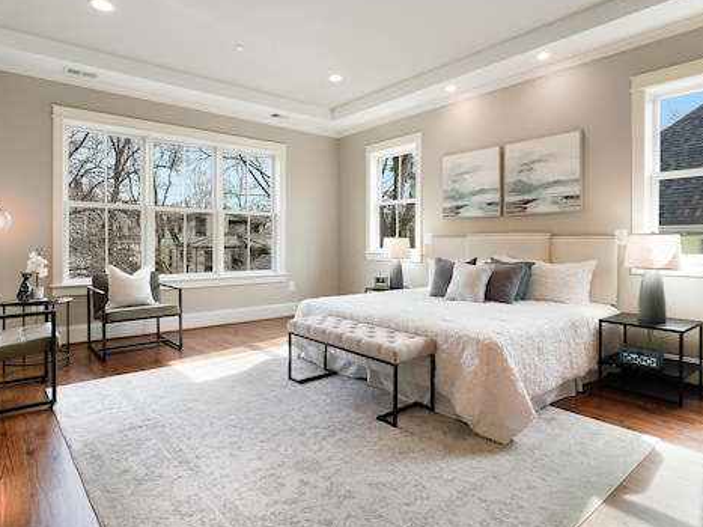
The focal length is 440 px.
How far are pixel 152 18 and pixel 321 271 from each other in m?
4.09

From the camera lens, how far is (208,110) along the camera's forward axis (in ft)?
18.4

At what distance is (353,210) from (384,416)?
170 inches

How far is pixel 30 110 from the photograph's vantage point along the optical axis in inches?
175

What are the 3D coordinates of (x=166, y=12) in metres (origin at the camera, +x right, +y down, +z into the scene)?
(-1.50, -2.04, 3.56)

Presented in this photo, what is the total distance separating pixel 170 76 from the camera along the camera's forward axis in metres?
4.81

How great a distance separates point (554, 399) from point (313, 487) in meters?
1.95

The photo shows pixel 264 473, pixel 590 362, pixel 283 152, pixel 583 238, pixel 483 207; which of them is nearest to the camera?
pixel 264 473

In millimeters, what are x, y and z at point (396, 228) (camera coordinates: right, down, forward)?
(634, -499, 6168)

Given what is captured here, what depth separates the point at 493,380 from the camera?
251 cm

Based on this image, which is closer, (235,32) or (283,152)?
(235,32)

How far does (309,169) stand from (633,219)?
4.34m

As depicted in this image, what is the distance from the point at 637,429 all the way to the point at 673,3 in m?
2.96

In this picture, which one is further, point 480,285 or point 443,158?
point 443,158

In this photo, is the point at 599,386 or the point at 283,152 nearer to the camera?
the point at 599,386

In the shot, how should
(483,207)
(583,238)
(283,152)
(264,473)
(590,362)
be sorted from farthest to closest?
(283,152) > (483,207) > (583,238) > (590,362) > (264,473)

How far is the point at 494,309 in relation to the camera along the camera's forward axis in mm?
3467

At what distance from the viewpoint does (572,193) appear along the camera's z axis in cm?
414

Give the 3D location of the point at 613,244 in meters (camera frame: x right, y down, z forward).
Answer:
(2.27, -0.17, 3.82)

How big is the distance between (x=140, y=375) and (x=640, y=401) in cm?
384

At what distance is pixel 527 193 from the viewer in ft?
14.6

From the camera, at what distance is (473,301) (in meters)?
3.82

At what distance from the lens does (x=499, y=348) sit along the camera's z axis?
254 centimetres
